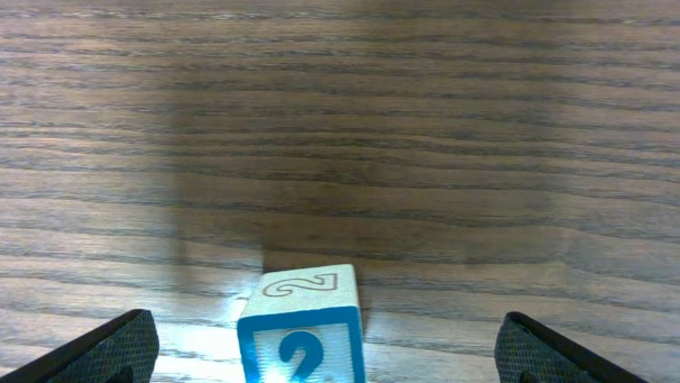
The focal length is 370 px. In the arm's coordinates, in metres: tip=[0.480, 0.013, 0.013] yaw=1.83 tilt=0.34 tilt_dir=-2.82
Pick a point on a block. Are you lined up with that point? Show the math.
Block: pixel (300, 322)
Where the gripper would land: (319, 330)
Offset right in the picture ≈ -0.004 m
Offset up in the picture ≈ 0.006 m
Picture right, in the arm's axes = (cos(yaw), sin(yaw)) = (cos(1.83), sin(1.83)) = (-0.256, 0.967)
Picture up, in the arm's axes = (-sin(yaw), cos(yaw)) = (-0.967, -0.256)
Move = offset right · picture right + offset up · picture up = -0.004 · (-0.256, 0.967) + 0.006 · (-0.967, -0.256) = (-0.005, -0.005) m
Target = tip + move = (0.480, 0.013) + (-0.005, -0.005) = (0.475, 0.008) m
Length of the move = √((-0.005)² + (-0.005)²) = 0.007 m
Lined up (within 0.02 m)? 0.007 < 0.02, so yes
